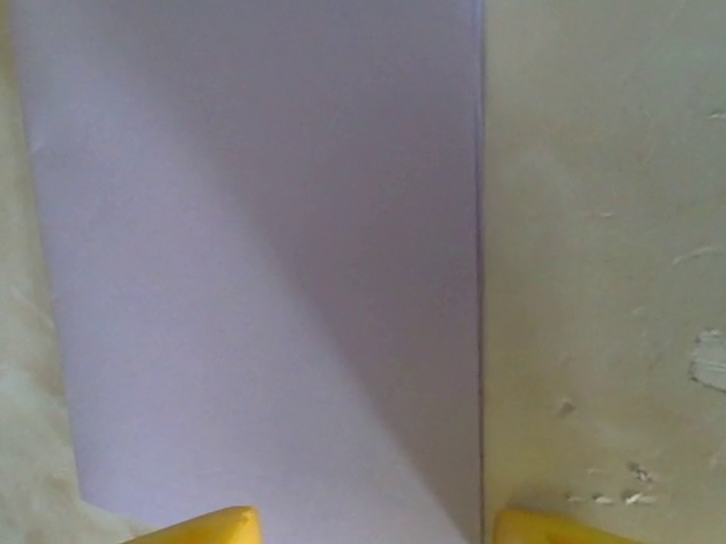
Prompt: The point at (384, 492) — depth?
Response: 4.0 inches.

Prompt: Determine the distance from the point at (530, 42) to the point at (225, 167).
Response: 2.1 inches.

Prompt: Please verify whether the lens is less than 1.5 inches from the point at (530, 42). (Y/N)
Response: N.

